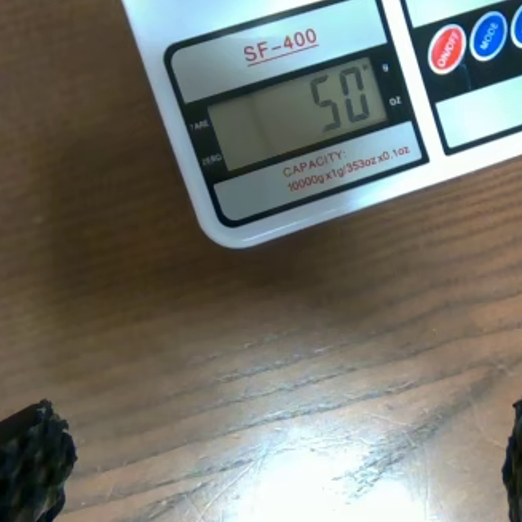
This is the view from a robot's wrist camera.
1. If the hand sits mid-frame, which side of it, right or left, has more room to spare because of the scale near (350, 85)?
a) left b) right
a) left
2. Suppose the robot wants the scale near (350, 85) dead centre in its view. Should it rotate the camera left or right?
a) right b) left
a) right
